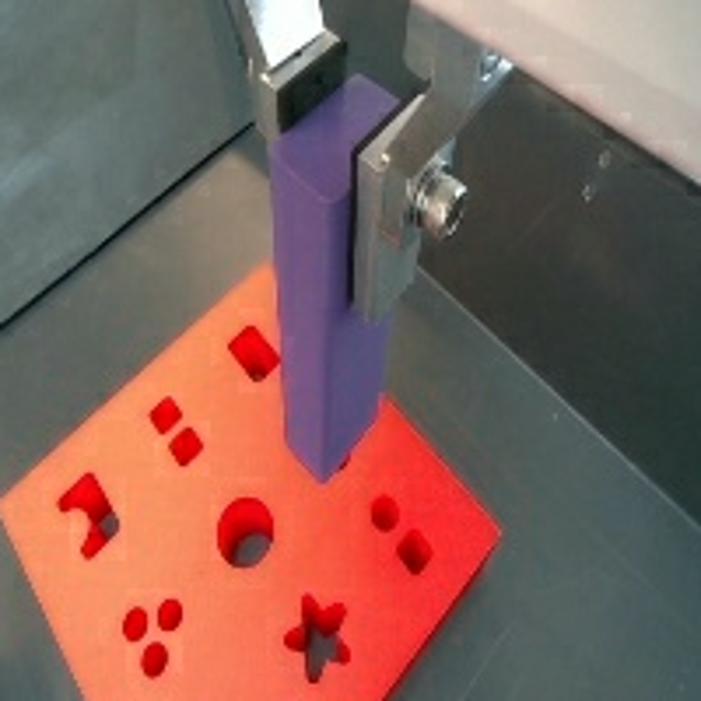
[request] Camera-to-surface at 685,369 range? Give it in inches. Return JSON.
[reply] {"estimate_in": 14.6}
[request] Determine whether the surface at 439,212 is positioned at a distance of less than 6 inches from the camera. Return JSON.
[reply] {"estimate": true}
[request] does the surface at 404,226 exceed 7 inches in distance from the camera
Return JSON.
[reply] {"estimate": false}
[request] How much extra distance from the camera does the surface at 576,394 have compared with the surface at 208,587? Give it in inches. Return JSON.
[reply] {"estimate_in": 4.5}
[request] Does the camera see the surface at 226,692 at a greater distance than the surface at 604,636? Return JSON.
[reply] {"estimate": false}
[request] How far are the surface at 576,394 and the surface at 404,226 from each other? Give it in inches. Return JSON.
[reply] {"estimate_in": 13.9}
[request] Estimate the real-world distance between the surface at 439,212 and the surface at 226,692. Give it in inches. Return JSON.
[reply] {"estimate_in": 10.1}
